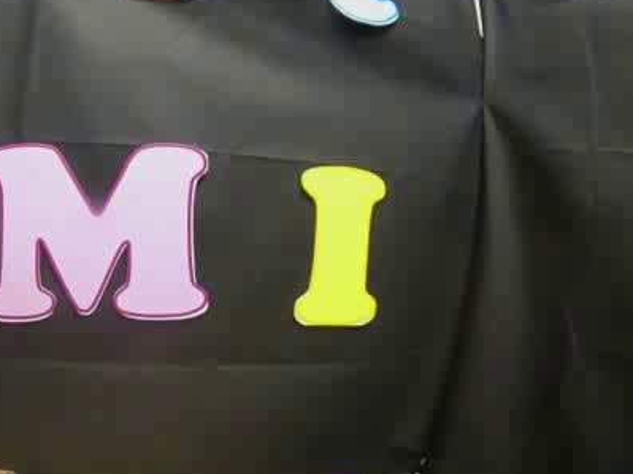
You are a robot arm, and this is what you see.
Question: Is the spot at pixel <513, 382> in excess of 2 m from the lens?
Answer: no

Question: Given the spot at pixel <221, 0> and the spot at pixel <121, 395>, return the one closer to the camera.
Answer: The spot at pixel <121, 395>, by the look of it.

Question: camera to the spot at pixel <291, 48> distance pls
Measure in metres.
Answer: Roughly 0.899 m from the viewpoint.

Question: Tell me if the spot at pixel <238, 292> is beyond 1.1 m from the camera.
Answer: no

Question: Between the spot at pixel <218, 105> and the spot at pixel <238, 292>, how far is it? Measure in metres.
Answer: 0.356 m or so.

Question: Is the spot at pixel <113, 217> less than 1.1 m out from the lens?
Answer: yes

